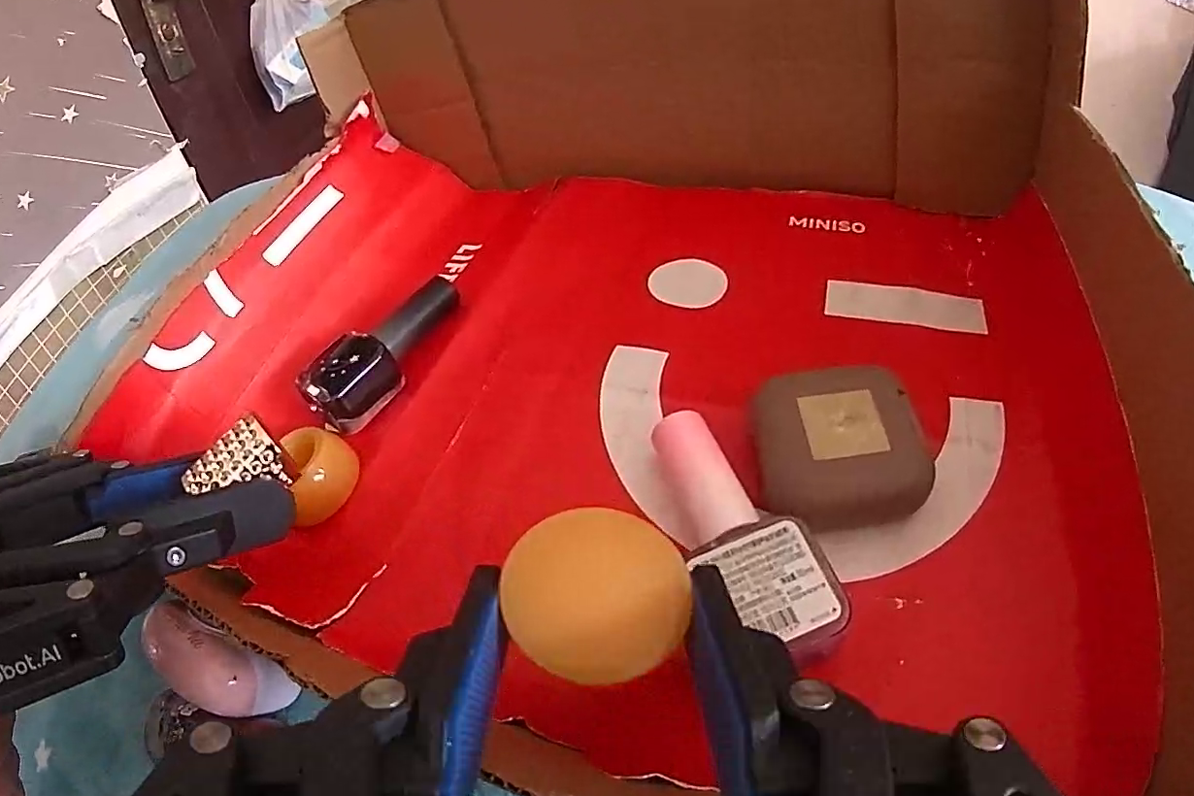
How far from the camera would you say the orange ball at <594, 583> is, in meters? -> Roughly 0.110 m from the viewpoint.
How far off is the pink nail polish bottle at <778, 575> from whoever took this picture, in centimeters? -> About 12.8 cm.
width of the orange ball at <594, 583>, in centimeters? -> Somewhere near 3.7 cm.
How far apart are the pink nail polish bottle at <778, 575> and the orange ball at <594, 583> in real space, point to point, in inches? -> I'd say 1.8 in.
